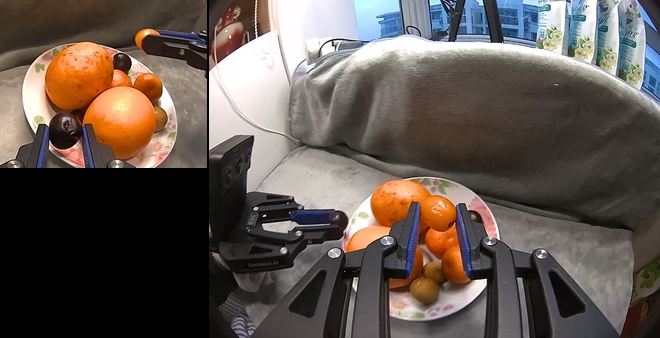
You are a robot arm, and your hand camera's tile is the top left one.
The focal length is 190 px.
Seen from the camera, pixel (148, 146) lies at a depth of nineteen centimetres.
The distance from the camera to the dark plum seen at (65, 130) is eleven centimetres.
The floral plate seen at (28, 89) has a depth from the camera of seventeen centimetres.
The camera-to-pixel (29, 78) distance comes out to eighteen centimetres.
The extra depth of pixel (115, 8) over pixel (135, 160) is ten centimetres.
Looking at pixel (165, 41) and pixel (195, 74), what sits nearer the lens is pixel (165, 41).
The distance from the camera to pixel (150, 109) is sixteen centimetres.
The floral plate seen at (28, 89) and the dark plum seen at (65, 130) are eight centimetres apart.
